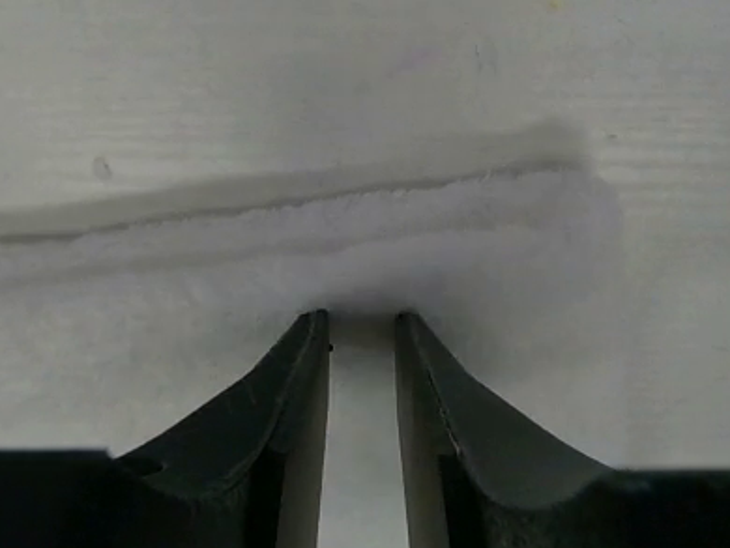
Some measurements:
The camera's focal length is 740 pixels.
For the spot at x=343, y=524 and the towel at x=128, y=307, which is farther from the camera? spot at x=343, y=524
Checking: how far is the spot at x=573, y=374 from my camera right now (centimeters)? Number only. 18.4
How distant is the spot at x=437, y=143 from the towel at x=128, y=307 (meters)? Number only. 0.087
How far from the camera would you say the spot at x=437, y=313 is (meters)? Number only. 0.178
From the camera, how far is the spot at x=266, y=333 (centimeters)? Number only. 18.4
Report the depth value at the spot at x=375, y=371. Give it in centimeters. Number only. 18.7
